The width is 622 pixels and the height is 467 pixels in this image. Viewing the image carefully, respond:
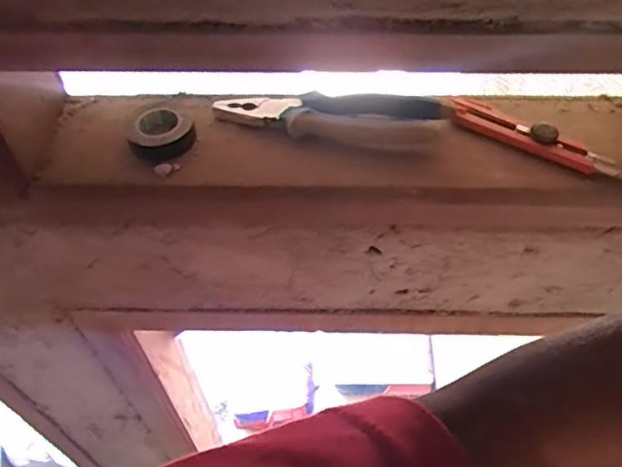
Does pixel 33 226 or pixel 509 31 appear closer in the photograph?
pixel 509 31

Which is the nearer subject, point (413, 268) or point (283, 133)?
point (283, 133)

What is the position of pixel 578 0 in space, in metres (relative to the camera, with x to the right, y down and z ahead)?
(0.153, -0.134, 0.333)

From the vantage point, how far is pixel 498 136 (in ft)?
1.609

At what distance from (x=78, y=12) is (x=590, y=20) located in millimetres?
301

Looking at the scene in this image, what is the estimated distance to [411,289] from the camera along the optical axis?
1.899 feet

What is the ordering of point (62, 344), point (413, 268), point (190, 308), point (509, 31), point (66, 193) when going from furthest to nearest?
point (62, 344)
point (190, 308)
point (413, 268)
point (66, 193)
point (509, 31)

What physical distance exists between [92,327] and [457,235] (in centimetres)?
42.9

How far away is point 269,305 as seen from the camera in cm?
61.5

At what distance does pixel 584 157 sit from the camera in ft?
1.556

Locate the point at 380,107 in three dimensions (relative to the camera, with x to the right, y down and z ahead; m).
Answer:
(0.061, -0.109, 0.505)

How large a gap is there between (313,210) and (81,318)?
332 mm

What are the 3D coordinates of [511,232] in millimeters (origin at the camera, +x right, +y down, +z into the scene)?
(171, -1, 496)

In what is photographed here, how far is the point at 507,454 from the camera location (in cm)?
17.0

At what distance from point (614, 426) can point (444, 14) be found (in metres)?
0.252

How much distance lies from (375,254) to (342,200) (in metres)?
0.077

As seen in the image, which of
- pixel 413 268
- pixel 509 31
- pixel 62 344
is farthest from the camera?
pixel 62 344

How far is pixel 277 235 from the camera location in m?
0.507

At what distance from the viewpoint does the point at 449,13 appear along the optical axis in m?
0.339

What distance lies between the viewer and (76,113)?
0.542 metres

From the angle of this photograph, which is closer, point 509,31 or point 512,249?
point 509,31

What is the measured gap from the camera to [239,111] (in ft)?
1.671

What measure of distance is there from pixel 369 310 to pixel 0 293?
0.392 metres
